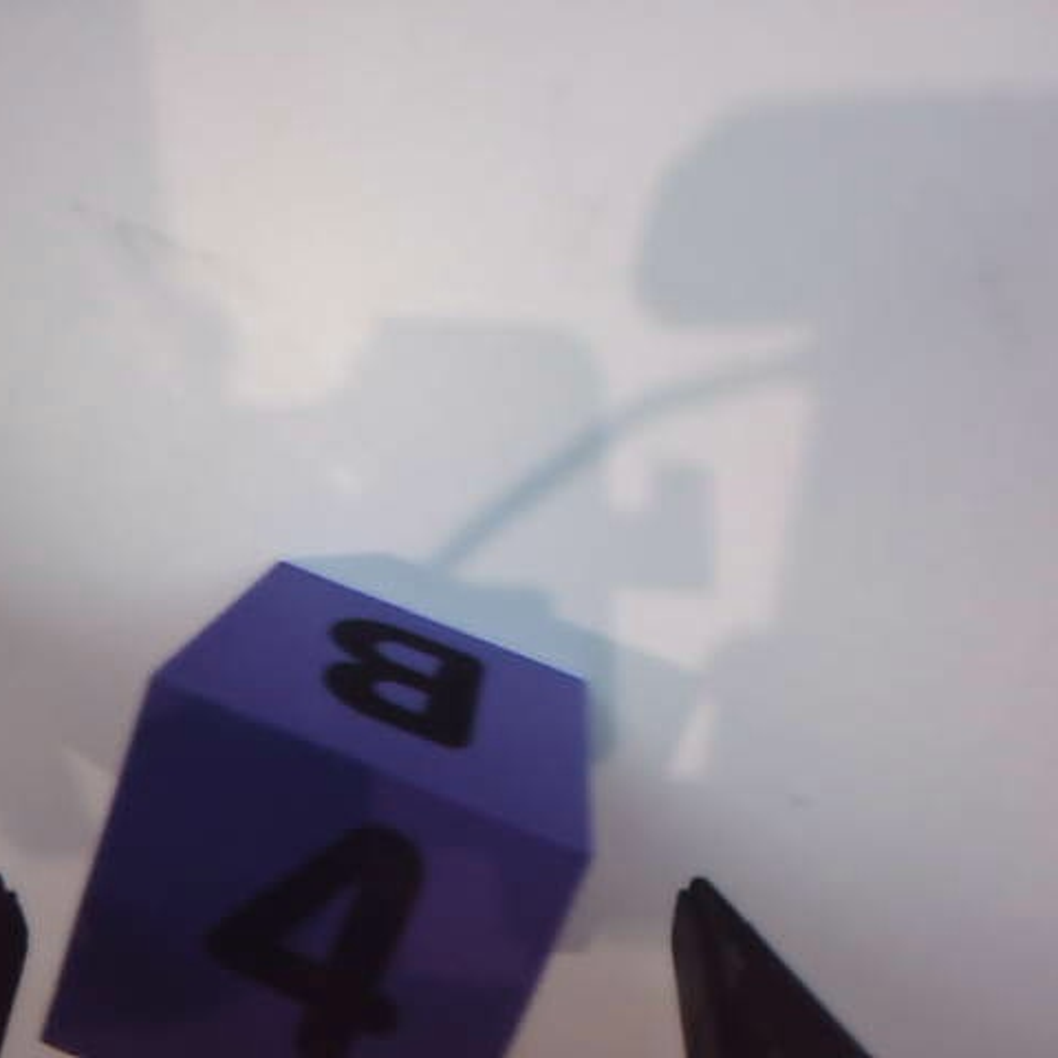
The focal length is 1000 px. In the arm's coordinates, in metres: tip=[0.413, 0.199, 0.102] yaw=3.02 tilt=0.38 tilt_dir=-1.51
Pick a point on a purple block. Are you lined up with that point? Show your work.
Purple block: at (340, 860)
Going straight down, the gripper lands at: (367, 864)
Gap right in the picture ≈ -0.003 m
Gap up in the picture ≈ 0.001 m
Picture right, in the arm's axes = (cos(yaw), sin(yaw)) = (cos(3.02), sin(3.02)) = (-0.993, 0.121)
Picture up, in the arm's axes = (-sin(yaw), cos(yaw)) = (-0.121, -0.993)
Move = gap right · picture right + gap up · picture up = -0.003 · (-0.993, 0.121) + 0.001 · (-0.121, -0.993) = (0.003, -0.001) m
Goal = tip + move = (0.413, 0.199) + (0.003, -0.001) = (0.416, 0.198) m
Distance to move = √(0.003² + (-0.001)²) = 0.003 m
Lined up (within 0.02 m)? 0.003 < 0.02, so yes
